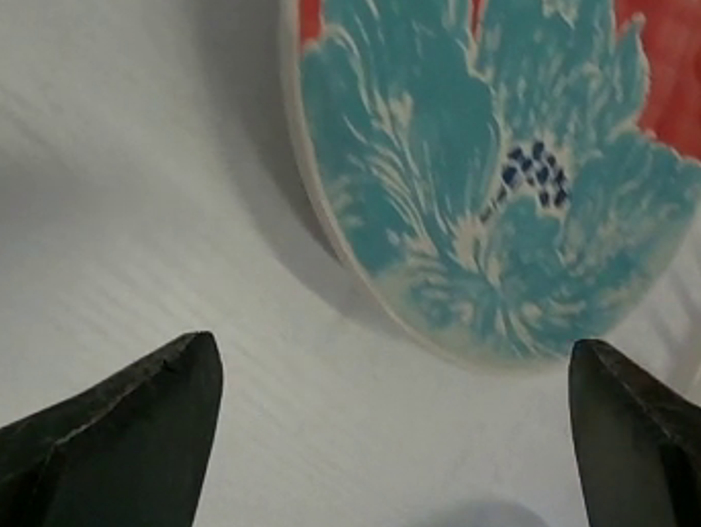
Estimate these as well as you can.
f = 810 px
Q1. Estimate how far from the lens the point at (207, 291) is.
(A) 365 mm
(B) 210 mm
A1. B

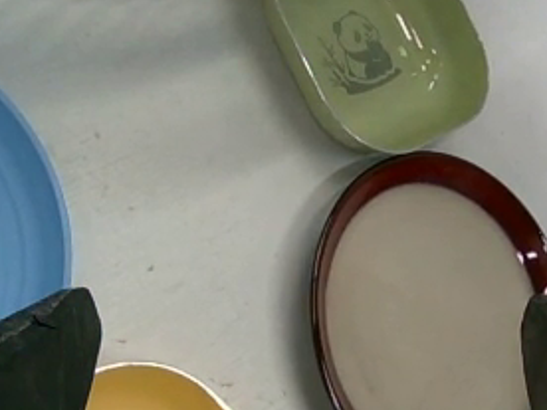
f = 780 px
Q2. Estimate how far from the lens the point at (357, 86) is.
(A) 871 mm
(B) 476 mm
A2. B

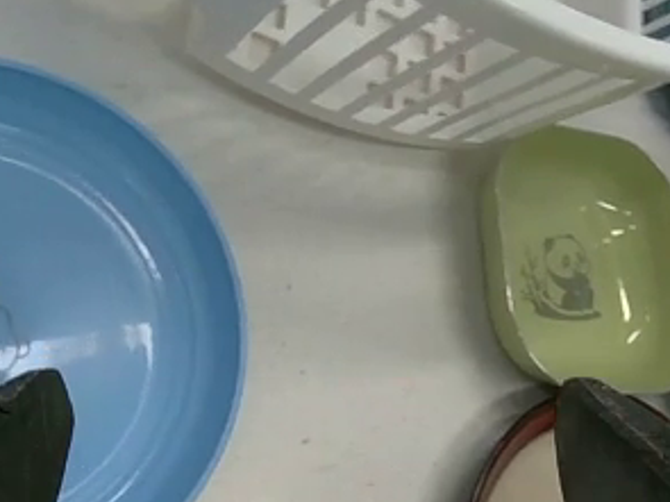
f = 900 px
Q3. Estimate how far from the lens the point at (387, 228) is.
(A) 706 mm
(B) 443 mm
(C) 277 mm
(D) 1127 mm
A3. B

